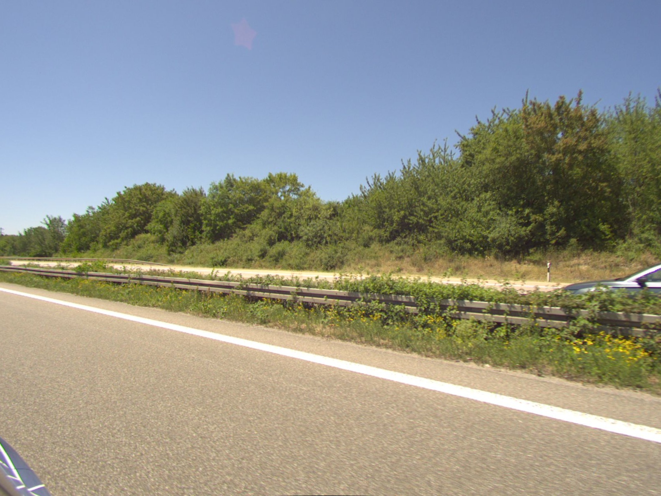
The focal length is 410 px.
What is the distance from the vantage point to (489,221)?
2945 cm

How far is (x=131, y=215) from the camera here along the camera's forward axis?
68.5m

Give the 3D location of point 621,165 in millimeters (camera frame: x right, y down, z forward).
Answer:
(17756, -4868, 25195)

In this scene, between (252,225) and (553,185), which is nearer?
(553,185)

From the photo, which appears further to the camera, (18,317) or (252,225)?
(252,225)

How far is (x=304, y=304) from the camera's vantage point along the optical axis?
993cm

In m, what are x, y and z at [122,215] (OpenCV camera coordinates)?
(-34.26, -5.27, 67.79)

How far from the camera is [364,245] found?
121 ft

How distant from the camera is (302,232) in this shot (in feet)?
134

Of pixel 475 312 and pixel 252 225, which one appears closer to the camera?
pixel 475 312

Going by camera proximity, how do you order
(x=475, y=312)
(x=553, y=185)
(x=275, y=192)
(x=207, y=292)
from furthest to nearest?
(x=275, y=192)
(x=553, y=185)
(x=207, y=292)
(x=475, y=312)

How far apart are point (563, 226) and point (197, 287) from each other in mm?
24495

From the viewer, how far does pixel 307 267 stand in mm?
37410

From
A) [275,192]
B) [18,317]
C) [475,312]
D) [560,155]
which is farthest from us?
[275,192]

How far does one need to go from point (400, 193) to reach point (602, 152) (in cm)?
1479

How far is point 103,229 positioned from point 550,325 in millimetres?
76478

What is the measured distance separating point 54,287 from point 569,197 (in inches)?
1130

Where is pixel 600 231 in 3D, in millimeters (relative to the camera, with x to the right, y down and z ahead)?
(17003, -1017, 26055)

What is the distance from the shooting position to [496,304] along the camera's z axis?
6.46 m

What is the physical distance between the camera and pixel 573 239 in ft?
87.1

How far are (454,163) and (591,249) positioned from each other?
13006 millimetres

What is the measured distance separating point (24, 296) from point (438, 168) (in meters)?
30.5

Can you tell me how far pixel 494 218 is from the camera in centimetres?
2883
